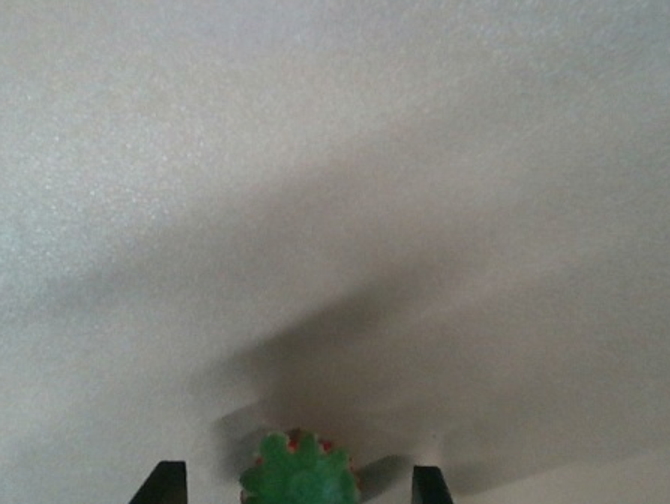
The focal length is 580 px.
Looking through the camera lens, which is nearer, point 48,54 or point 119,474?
point 48,54

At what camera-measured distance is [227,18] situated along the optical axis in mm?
130

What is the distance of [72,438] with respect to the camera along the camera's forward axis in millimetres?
164

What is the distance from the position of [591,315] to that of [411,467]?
0.06 meters

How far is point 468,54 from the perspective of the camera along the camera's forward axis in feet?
0.42

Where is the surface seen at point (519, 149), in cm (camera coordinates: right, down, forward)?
(4.1, -2.3, 13.2)

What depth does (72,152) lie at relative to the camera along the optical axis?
0.14m

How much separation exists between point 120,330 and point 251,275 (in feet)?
0.13

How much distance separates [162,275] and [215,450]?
0.05m

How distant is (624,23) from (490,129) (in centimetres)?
3.3

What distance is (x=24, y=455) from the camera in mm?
167

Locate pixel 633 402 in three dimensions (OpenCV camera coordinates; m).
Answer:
(0.076, 0.039, 0.146)

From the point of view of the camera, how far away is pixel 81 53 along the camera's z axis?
5.30 inches

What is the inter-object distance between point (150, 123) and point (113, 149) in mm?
12

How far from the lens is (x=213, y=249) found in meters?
0.14

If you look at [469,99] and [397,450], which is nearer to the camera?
[469,99]

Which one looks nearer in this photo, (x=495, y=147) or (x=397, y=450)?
(x=495, y=147)

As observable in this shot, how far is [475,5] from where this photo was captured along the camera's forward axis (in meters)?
0.12

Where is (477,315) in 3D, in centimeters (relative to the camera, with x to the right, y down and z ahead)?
(3.5, 1.6, 14.3)

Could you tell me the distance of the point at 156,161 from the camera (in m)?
0.14

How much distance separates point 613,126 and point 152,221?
0.358 feet
